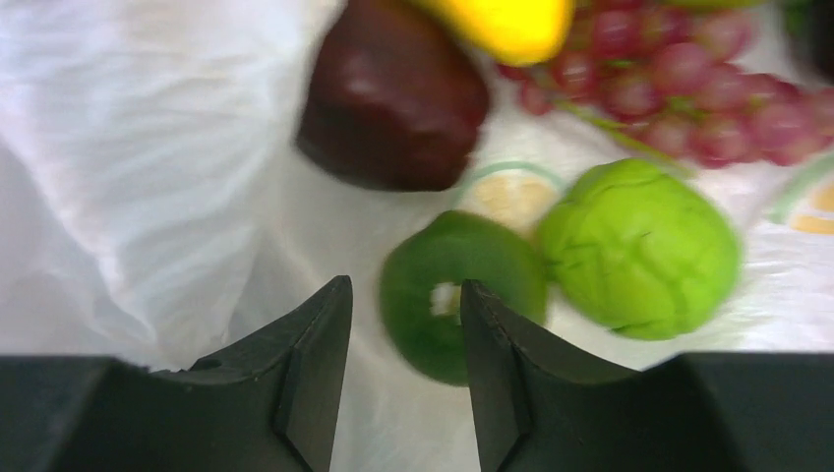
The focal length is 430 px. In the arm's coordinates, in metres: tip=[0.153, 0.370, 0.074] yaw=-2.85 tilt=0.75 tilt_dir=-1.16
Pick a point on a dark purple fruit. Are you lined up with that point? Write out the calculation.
Dark purple fruit: pixel (393, 93)
Going straight down, the gripper lands at: (412, 274)
Gap right in the image ≈ -0.004 m
Gap up in the image ≈ 0.066 m
Image right, in the arm's axes = (cos(yaw), sin(yaw)) = (cos(-2.85), sin(-2.85)) = (-0.958, -0.287)
Image up, in the arm's axes = (-sin(yaw), cos(yaw)) = (0.287, -0.958)
Move = gap right × image right + gap up × image up = -0.004 × (-0.958, -0.287) + 0.066 × (0.287, -0.958) = (0.023, -0.062) m
Target = tip + move = (0.153, 0.370) + (0.023, -0.062) = (0.176, 0.308) m
Distance to move = √(0.023² + (-0.062)²) = 0.066 m
Lined up (within 0.02 m)? 0.066 ≥ 0.02, so no
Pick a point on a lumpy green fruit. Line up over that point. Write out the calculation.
Lumpy green fruit: pixel (639, 246)
Going straight down, the gripper lands at: (412, 274)
Gap right in the image ≈ 0.081 m
Gap up in the image ≈ 0.014 m
Image right, in the arm's axes = (cos(yaw), sin(yaw)) = (cos(-2.85), sin(-2.85)) = (-0.958, -0.287)
Image up, in the arm's axes = (-sin(yaw), cos(yaw)) = (0.287, -0.958)
Move = gap right × image right + gap up × image up = 0.081 × (-0.958, -0.287) + 0.014 × (0.287, -0.958) = (-0.074, -0.037) m
Target = tip + move = (0.153, 0.370) + (-0.074, -0.037) = (0.079, 0.333) m
Distance to move = √((-0.074)² + (-0.037)²) = 0.083 m
Lined up before moving (within 0.02 m)? 0.083 ≥ 0.02, so no
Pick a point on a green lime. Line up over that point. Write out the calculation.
Green lime: pixel (452, 294)
Going straight down, the gripper lands at: (412, 274)
Gap right in the image ≈ 0.017 m
Gap up in the image ≈ -0.007 m
Image right, in the arm's axes = (cos(yaw), sin(yaw)) = (cos(-2.85), sin(-2.85)) = (-0.958, -0.287)
Image up, in the arm's axes = (-sin(yaw), cos(yaw)) = (0.287, -0.958)
Move = gap right × image right + gap up × image up = 0.017 × (-0.958, -0.287) + (-0.007) × (0.287, -0.958) = (-0.018, 0.002) m
Target = tip + move = (0.153, 0.370) + (-0.018, 0.002) = (0.135, 0.372) m
Distance to move = √((-0.018)² + 0.002²) = 0.018 m
Lined up before moving (within 0.02 m)? 0.018 < 0.02, so yes
